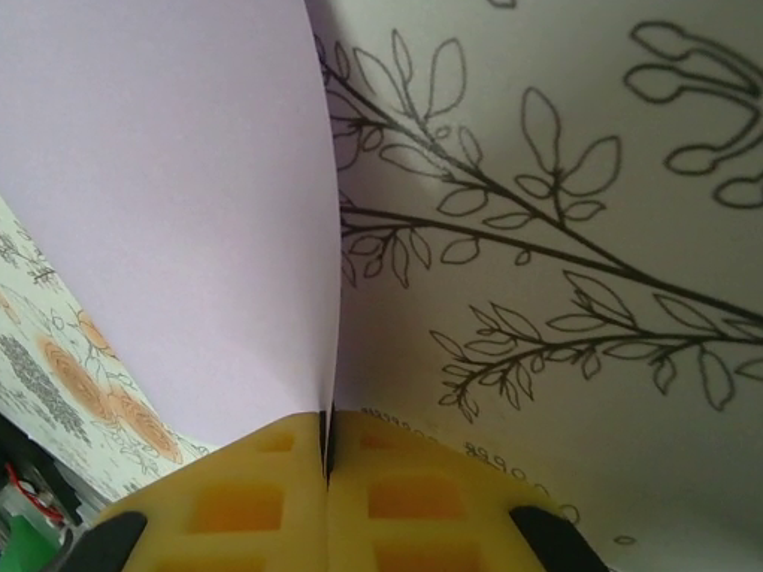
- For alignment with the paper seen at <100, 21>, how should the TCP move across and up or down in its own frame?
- Left: 1.2 inches / up: 2.5 inches
